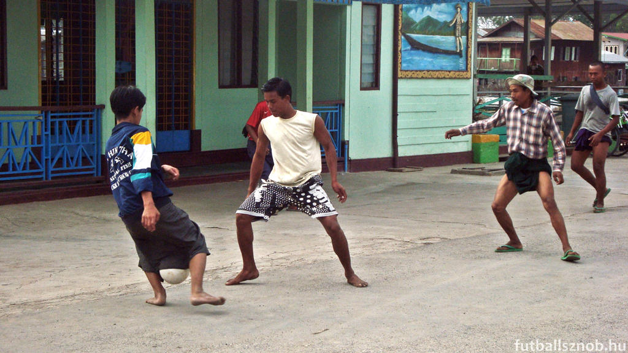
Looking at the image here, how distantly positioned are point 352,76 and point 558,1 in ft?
53.0

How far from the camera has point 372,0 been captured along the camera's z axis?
35.4ft

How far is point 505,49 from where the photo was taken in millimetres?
67562

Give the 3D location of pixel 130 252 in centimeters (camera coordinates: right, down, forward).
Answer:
(-168, 70, 748)

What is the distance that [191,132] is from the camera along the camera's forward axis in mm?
13406

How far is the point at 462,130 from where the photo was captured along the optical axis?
7.39m

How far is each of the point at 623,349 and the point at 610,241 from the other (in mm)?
3541

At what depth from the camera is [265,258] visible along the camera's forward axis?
23.5 feet

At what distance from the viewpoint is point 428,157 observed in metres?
15.6

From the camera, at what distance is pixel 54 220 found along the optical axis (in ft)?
29.6

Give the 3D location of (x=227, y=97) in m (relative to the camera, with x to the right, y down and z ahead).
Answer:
(-1.46, -1.34, 13.81)

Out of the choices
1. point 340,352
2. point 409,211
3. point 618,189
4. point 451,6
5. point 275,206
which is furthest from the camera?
point 451,6

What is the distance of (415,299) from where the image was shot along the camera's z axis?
5.74 meters

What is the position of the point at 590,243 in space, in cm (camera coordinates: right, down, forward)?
(265, 64, 785)

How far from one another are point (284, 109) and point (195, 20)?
766 cm

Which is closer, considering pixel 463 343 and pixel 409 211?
pixel 463 343

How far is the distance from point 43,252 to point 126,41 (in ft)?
19.4

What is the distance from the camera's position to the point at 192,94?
1339 cm

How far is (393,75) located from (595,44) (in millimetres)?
14879

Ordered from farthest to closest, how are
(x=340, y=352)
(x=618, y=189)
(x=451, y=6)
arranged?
(x=451, y=6), (x=618, y=189), (x=340, y=352)

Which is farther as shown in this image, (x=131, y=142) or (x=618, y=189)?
(x=618, y=189)

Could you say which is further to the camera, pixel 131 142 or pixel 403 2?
pixel 403 2

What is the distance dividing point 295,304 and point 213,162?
8434mm
